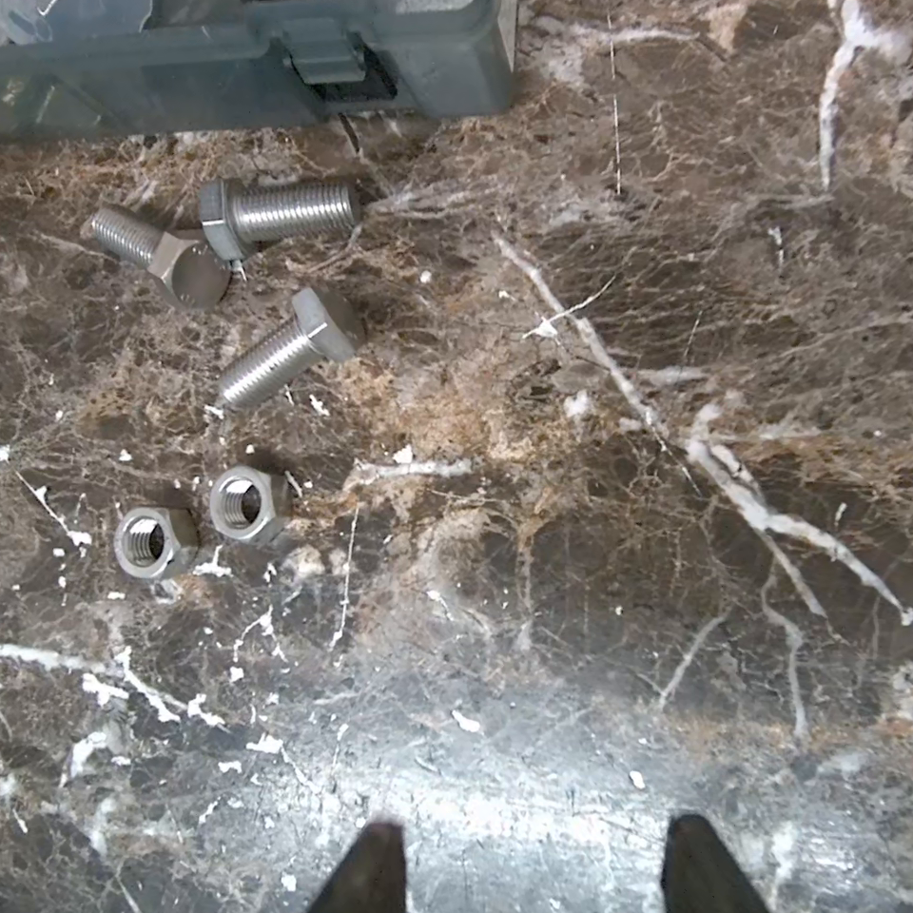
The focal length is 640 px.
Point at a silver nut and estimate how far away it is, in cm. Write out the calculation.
Pixel: (153, 543)
Endpoints: (113, 543), (199, 543)
Apparent size = 199 − 113 = 86 px
Actual size ≈ 2.9 cm
Depth = focal length × actual size ÷ apparent size = 640 × 2.9 ÷ 86 = 21.6 cm
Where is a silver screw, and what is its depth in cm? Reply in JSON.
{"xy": [324, 333], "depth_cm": 20.5}
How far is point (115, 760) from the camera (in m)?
0.236
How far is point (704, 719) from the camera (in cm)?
20.0
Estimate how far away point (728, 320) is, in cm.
20.5
